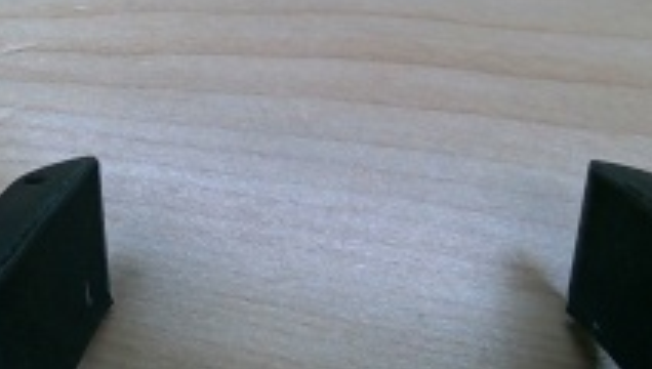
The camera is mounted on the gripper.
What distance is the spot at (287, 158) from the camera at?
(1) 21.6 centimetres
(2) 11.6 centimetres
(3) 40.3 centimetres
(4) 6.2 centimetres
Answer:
2
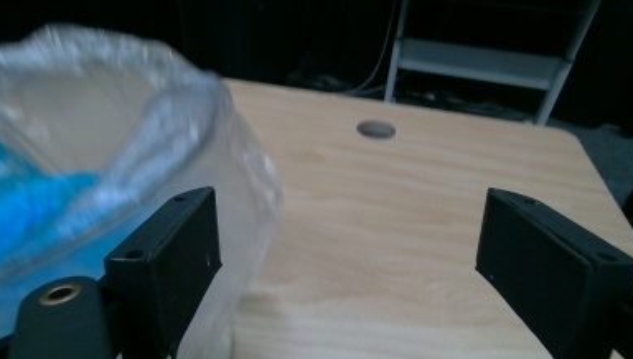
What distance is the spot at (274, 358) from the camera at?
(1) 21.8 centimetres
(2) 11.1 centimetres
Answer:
1
